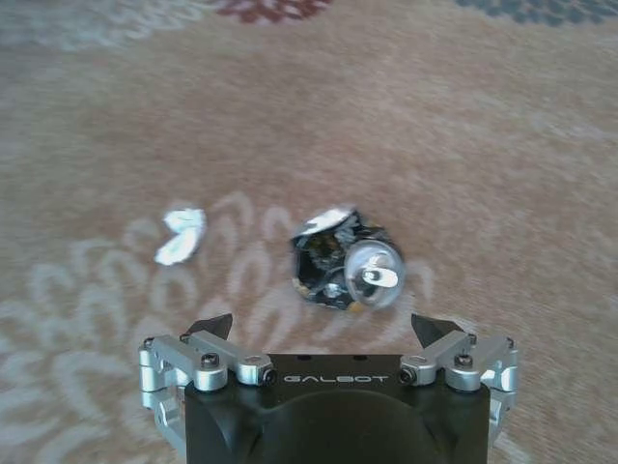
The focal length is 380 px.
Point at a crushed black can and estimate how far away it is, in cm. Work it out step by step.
Location: (351, 268)
Edge pixels: (295, 259), (401, 256)
Size in the image = sqrt((401 - 295)**2 + (259 - 256)**2) = 106 px
True size ~ 8.7 cm
Distance = focal length * true size / size in the image = 380 * 8.7 / 106 = 31.2 cm
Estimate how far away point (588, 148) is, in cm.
42.4
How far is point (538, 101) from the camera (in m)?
0.47
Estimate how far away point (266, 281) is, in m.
0.34
